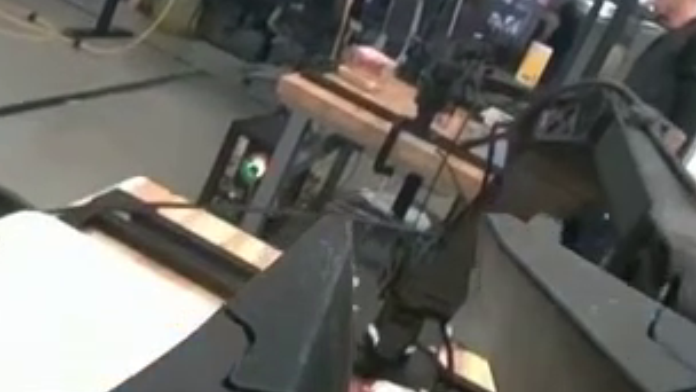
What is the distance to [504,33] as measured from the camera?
335.3 cm

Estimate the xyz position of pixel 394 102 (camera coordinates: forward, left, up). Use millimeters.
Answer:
(2326, -148, 298)

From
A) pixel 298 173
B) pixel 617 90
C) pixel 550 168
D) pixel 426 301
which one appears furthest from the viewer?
pixel 298 173

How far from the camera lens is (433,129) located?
2133 millimetres

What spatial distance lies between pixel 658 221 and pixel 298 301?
12.96 inches

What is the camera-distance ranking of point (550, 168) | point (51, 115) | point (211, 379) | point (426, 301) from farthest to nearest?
1. point (51, 115)
2. point (426, 301)
3. point (550, 168)
4. point (211, 379)

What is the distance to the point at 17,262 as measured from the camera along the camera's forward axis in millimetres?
636

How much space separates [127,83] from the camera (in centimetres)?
416.6

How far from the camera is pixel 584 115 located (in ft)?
1.739

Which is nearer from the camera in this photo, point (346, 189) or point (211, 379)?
point (211, 379)

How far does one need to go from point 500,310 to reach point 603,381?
0.092 ft

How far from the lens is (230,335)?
2.75 inches

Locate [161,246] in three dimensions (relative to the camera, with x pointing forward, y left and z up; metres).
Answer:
(0.864, 0.214, -0.056)

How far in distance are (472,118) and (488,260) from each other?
6.821 feet

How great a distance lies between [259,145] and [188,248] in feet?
6.113

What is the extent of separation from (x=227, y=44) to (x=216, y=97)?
679 mm

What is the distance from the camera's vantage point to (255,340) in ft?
0.227

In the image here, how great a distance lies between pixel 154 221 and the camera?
0.904m

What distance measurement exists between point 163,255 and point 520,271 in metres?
0.801

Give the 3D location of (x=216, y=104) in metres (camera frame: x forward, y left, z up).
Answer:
(4.543, 0.809, 0.567)

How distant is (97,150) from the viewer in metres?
3.222

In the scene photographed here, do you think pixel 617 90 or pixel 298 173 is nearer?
pixel 617 90

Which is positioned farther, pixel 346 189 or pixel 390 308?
pixel 346 189
